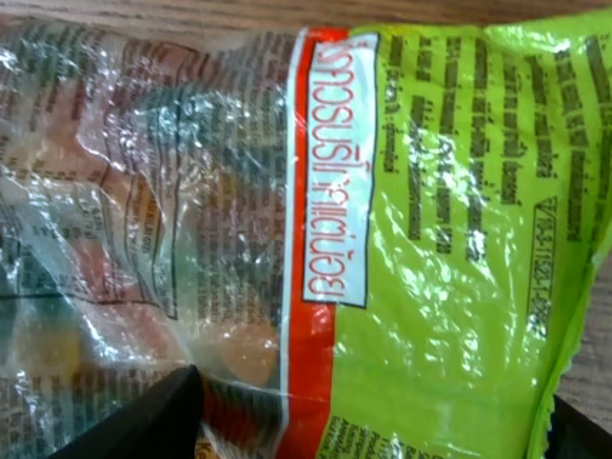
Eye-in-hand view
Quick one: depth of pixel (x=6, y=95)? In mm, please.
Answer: 97 mm.
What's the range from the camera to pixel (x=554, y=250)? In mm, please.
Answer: 78 mm.
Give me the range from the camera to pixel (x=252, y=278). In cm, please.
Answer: 8.7 cm.
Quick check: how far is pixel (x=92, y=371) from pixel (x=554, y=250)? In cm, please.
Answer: 9.1 cm.
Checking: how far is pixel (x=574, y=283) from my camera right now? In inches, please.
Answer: 3.1 in.
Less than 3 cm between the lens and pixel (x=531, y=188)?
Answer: No.
